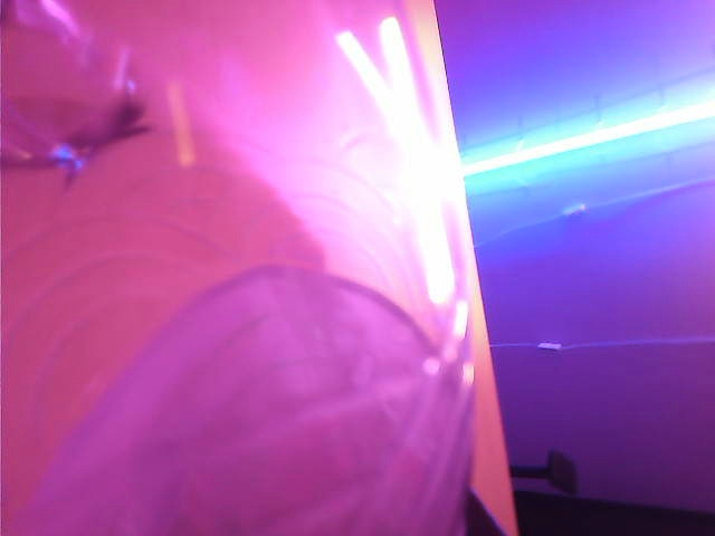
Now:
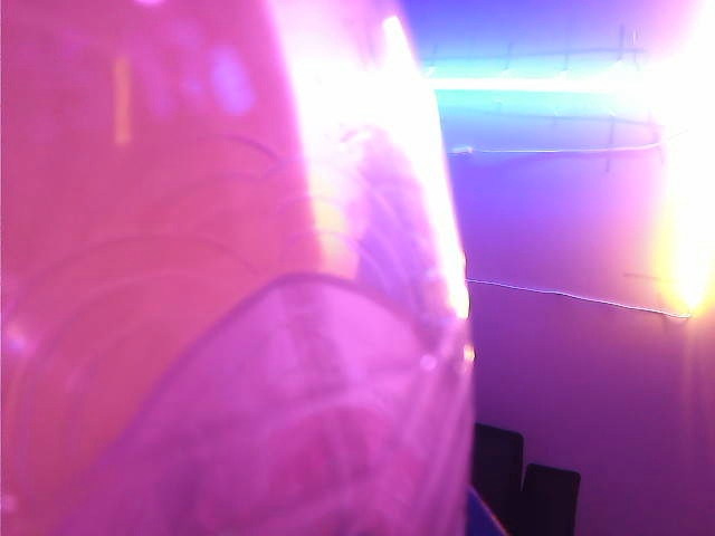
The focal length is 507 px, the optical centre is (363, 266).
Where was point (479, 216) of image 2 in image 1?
[612, 271]
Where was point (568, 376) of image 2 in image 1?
out of view
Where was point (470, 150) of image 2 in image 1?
[581, 209]
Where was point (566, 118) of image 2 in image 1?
[681, 151]
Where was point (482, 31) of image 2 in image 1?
[563, 95]
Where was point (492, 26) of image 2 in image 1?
[572, 87]
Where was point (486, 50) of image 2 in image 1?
[573, 110]
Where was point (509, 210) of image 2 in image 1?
[645, 258]
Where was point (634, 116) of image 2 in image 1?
out of view
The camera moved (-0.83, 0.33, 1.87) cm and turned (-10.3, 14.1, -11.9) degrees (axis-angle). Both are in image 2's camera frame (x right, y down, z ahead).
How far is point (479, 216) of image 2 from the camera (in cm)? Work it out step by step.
Match in image 1: (612, 271)
Lens distortion: small
With the camera's turn undone = (612, 271) rotated by (10.3, -14.1, 11.9) degrees = (476, 218)
Shift in x = 476 - 479 = -3 px, too small to triangulate
Estimated depth ≈ 165.8 cm
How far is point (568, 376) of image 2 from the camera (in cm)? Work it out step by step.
Match in image 1: out of view, so can't triangulate
Estimated depth ≈ 162.8 cm
